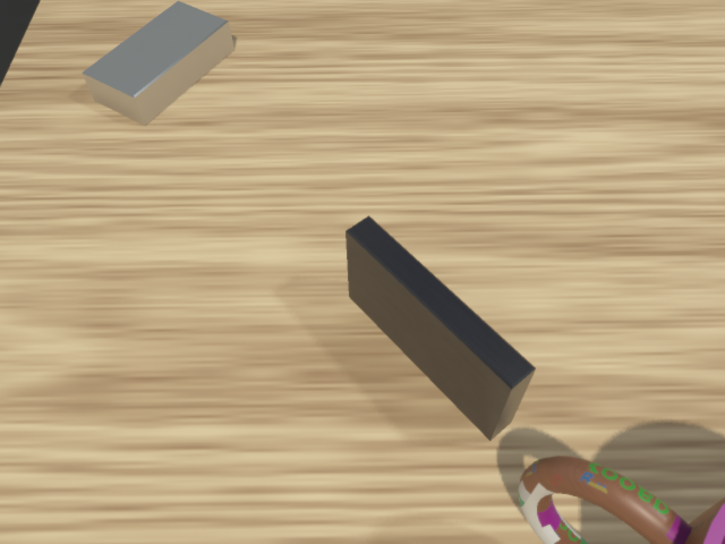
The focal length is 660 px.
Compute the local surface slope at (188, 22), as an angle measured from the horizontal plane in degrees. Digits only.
0
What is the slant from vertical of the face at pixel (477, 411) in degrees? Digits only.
0
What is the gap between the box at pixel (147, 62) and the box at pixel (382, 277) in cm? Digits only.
15.8
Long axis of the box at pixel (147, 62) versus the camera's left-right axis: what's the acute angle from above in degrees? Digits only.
58
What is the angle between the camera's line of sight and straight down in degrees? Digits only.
35
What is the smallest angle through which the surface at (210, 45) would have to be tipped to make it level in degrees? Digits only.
89
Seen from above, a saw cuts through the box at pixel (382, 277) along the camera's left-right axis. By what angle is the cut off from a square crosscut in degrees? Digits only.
39
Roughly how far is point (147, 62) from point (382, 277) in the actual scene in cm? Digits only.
20.0
